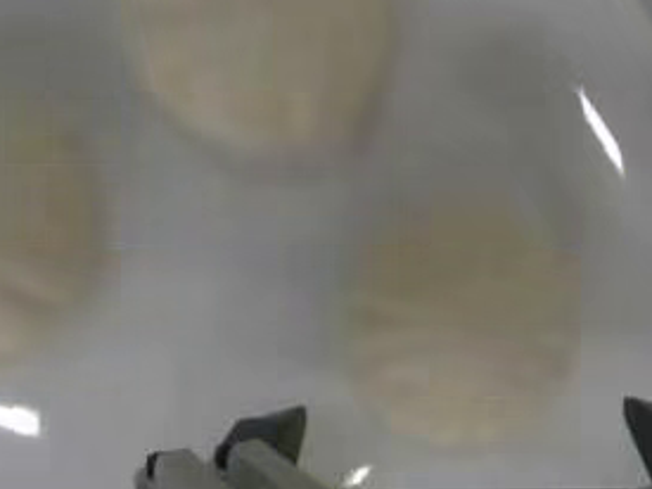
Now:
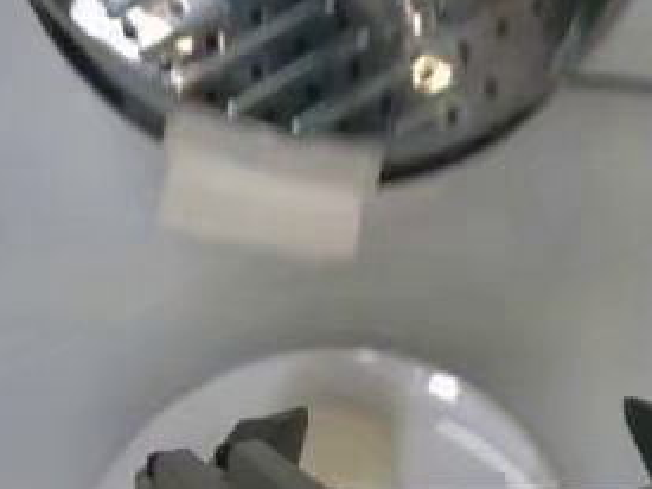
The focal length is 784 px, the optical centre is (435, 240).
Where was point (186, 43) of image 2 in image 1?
out of view
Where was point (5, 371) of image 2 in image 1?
out of view
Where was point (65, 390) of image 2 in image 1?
out of view
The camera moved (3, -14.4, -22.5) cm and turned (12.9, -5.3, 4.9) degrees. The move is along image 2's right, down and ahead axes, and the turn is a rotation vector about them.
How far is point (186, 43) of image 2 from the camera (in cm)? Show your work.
In image 1: out of view, so can't triangulate
Depth by eye ≈ 36.2 cm
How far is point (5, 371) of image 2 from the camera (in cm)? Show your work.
In image 1: out of view, so can't triangulate
Depth by eye ≈ 45.7 cm
